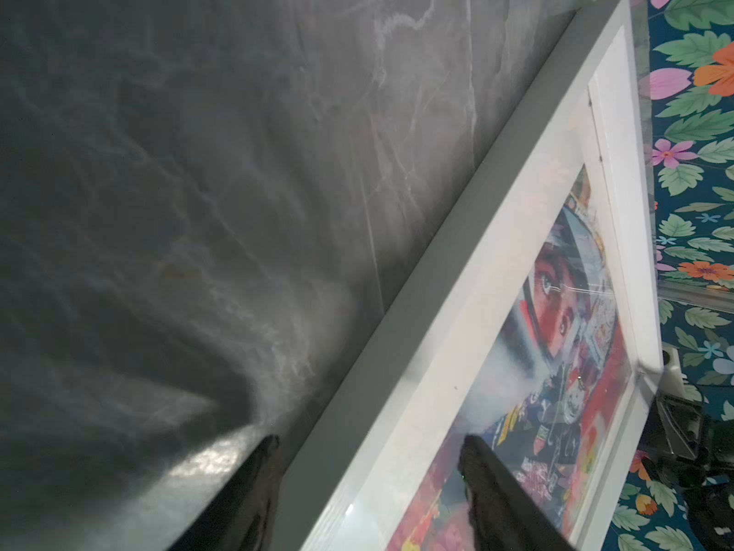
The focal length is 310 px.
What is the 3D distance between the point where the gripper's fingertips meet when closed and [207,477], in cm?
5.1

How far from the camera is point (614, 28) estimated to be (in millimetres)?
168

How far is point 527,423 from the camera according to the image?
0.231 metres

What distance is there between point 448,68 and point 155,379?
14.6cm

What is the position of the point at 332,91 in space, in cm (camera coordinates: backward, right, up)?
(-9.7, -1.1, 5.4)

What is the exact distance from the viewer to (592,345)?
0.965ft

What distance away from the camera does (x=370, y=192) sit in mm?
114

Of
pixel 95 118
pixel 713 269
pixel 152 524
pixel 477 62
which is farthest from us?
pixel 713 269

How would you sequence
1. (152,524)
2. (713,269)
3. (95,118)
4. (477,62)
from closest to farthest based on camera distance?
(95,118) < (152,524) < (477,62) < (713,269)

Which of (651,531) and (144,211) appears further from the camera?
(651,531)

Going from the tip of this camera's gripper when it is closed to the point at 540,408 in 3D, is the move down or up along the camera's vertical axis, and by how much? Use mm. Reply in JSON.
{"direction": "down", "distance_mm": 48}

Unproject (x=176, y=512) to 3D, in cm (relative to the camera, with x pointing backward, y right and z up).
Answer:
(-9.1, -5.6, -6.6)

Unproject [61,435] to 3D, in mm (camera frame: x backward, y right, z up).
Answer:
(-72, -70, -34)

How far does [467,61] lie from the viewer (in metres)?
0.132

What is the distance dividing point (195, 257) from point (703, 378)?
102.7cm

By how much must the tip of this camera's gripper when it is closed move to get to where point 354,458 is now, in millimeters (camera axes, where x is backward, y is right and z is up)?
(-7, -6, -5)

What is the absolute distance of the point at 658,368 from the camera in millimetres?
411

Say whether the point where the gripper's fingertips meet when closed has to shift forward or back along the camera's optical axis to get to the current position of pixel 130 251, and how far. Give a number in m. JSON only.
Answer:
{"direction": "back", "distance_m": 0.020}

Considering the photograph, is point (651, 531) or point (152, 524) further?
point (651, 531)

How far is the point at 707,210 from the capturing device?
1.600ft

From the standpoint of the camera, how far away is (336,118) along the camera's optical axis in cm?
10.0

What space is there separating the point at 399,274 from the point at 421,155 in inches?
1.84

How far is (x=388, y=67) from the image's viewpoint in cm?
10.8

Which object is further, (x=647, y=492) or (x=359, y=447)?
(x=647, y=492)

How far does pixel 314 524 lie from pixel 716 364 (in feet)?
3.258

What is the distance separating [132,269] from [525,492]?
10.5 centimetres

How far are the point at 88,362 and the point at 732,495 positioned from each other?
0.635 meters
